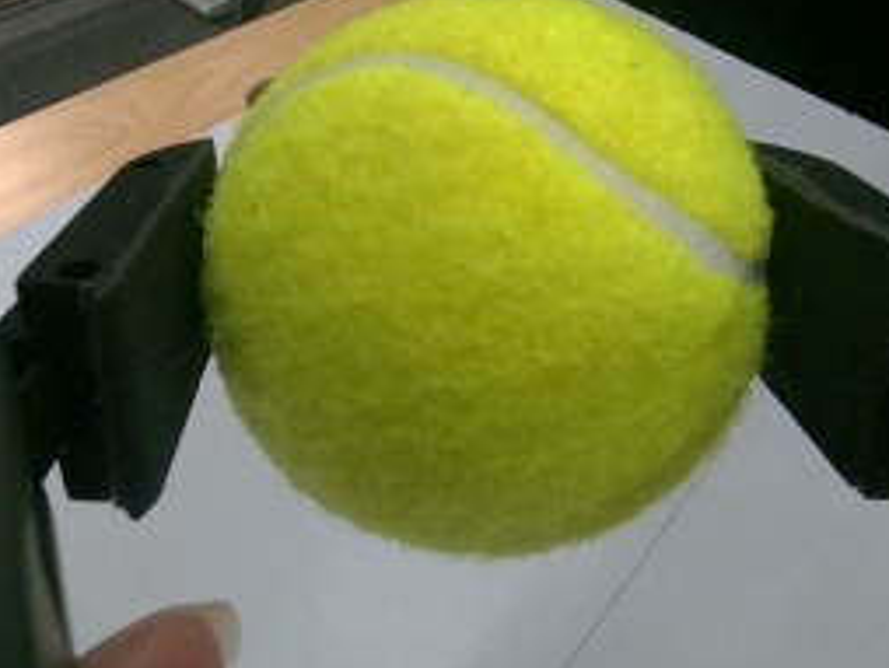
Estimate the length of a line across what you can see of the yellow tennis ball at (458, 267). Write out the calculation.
Actual span ≈ 6.6 cm
Endpoints: (207, 258), (764, 280)
Span in the image = √((764 − 207)² + (280 − 258)²) = 557 px
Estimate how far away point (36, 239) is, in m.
0.35
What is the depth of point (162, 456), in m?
0.09
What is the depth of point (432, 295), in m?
0.08
